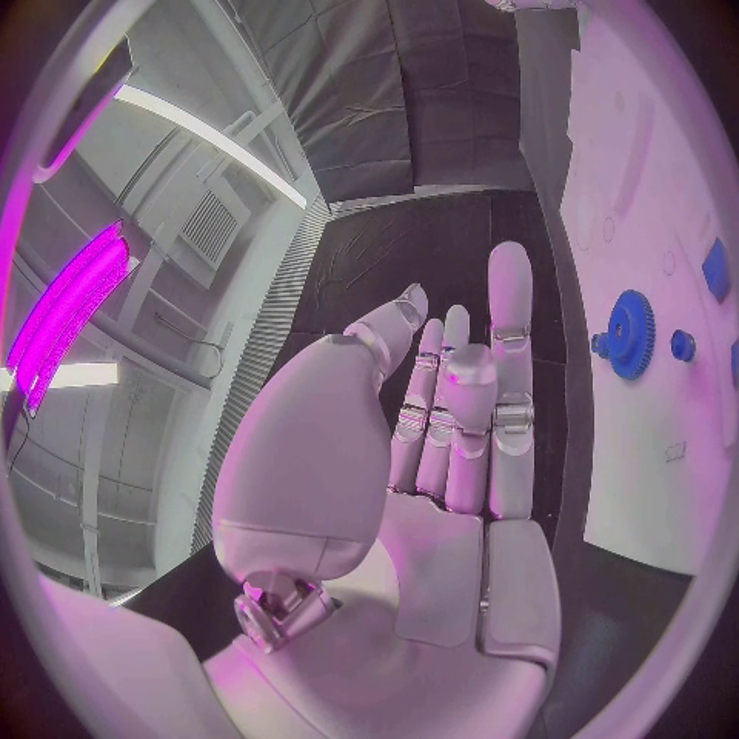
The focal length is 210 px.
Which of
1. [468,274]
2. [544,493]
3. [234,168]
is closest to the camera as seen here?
[544,493]

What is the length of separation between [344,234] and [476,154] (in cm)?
95.3

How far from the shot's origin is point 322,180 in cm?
120.2

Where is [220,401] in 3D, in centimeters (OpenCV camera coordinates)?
(-106.2, 15.9, 122.4)

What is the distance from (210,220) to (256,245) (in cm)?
46.8

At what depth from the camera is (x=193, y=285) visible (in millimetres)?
1365

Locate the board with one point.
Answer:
(645,401)

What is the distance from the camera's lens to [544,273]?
2.358ft

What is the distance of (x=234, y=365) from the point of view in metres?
1.27

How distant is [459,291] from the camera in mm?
815

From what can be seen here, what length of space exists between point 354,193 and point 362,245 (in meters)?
0.43

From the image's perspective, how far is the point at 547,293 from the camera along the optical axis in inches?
27.19

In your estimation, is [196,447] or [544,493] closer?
[544,493]

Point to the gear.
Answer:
(628, 328)

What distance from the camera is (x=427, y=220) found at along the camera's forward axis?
3.340 ft

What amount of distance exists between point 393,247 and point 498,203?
67.4cm

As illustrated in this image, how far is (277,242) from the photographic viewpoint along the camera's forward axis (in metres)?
1.50

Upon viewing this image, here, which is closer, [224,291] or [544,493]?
[544,493]

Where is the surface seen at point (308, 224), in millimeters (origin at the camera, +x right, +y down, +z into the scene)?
(-513, -956, 1462)
